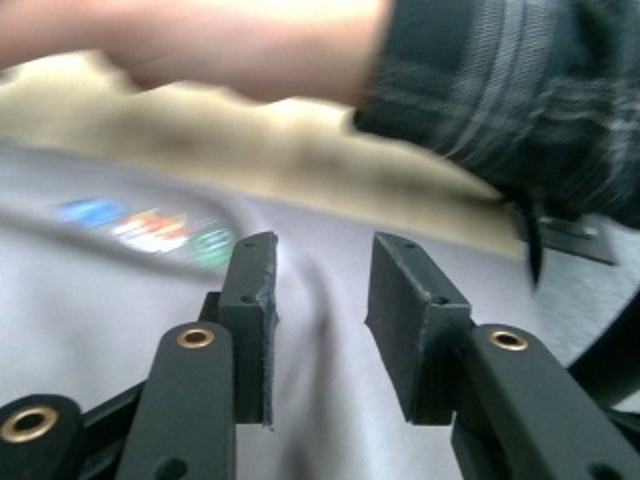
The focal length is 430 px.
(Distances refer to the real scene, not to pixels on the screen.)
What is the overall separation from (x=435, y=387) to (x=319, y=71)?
0.514 feet

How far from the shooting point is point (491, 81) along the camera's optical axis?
0.20 m

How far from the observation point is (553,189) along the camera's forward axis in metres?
0.24

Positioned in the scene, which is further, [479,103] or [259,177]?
[259,177]

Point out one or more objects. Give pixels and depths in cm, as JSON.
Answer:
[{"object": "plaid sleeve", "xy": [553, 99], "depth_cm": 21.0}]

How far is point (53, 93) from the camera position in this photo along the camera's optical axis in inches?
9.69

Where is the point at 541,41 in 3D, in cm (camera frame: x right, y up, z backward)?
(9.6, 8.7, -19.7)

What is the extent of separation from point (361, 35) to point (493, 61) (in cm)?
6.0

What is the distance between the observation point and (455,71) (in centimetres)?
19.9

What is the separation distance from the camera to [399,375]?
0.301 ft

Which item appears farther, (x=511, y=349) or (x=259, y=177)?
(x=259, y=177)

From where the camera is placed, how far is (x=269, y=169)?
25.0 cm

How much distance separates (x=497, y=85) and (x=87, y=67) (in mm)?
244

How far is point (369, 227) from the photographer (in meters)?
0.24

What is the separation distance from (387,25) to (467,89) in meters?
0.05

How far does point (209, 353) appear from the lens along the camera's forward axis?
0.221ft

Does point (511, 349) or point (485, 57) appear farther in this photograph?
point (485, 57)

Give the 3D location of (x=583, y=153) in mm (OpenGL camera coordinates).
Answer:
(128, 43, -222)
